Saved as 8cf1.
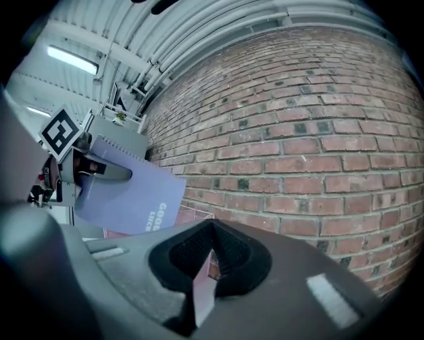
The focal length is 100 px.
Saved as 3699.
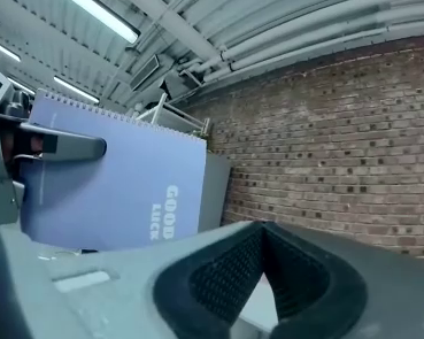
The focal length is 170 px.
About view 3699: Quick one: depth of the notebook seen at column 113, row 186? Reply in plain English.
Somewhere near 9.5 inches.
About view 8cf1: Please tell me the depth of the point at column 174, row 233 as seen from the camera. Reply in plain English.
It's 2.8 inches away.
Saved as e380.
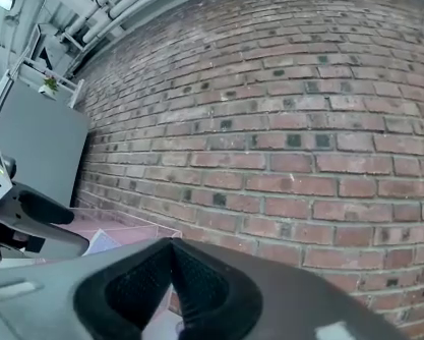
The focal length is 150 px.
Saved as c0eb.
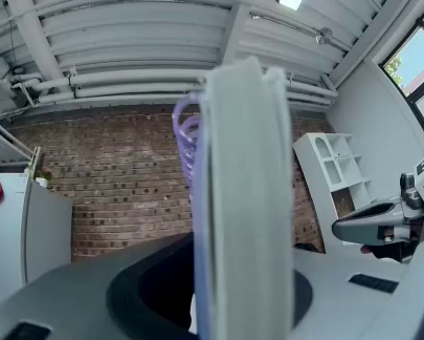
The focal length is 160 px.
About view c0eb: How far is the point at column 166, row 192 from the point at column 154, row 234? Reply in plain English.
14.0 inches
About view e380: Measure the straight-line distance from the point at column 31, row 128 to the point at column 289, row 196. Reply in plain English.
roughly 41.3 inches
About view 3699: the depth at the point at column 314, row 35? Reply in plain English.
Approximately 37.3 inches.
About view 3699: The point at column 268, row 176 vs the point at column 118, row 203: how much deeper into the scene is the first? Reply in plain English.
Something like 42.7 inches.
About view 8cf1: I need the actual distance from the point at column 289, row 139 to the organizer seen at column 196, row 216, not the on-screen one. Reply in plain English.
About 17.4 inches.
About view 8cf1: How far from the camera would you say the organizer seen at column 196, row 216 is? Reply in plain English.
Close to 15.4 inches.
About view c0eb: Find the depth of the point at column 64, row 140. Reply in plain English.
Estimated at 48.1 inches.
